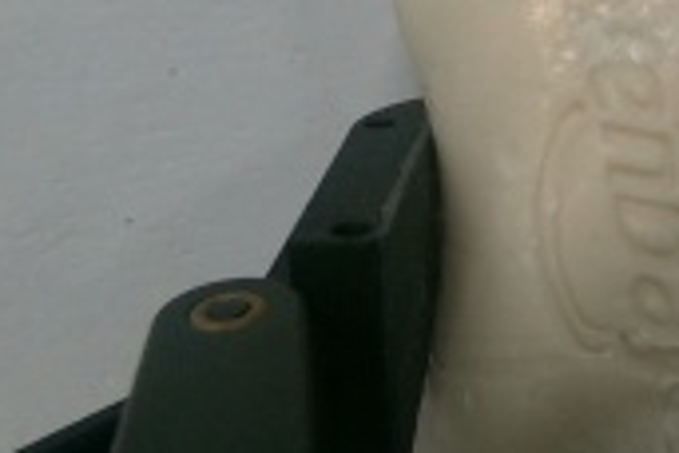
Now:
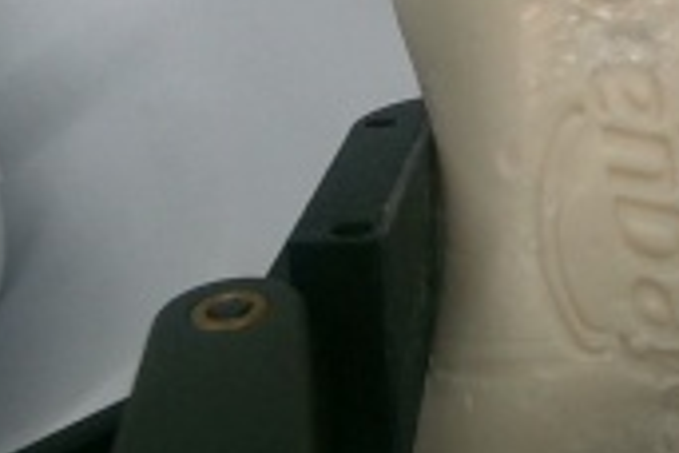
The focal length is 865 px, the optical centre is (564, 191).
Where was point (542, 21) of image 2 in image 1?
moved
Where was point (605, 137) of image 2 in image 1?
moved
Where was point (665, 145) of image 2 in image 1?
moved
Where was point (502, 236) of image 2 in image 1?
moved
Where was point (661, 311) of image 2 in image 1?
moved
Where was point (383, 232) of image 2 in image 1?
on the gripper
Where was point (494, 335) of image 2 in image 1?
moved
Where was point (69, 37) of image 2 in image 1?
out of view
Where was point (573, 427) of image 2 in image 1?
moved
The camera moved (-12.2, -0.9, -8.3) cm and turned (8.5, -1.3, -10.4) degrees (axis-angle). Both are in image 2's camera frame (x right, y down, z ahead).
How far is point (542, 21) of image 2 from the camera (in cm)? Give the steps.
Match in image 1: it moved, so can't triangulate
Depth by eye ~ 7.5 cm
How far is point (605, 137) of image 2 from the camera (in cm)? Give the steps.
Match in image 1: it moved, so can't triangulate
Depth by eye ~ 7.6 cm
